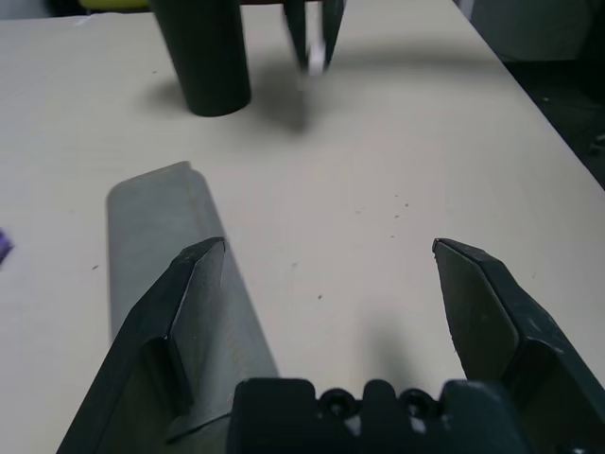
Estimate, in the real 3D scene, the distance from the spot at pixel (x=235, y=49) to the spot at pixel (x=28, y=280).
8.8 inches
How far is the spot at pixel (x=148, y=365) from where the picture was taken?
3.0 inches
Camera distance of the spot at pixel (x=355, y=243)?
8.2 inches
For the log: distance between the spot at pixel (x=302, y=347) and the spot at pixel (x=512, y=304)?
4.0 inches
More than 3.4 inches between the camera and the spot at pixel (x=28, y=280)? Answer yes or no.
yes
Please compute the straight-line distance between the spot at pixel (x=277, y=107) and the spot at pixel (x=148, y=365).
11.5 inches
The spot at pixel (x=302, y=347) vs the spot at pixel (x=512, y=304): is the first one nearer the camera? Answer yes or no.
no
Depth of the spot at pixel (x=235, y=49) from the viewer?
11.9 inches
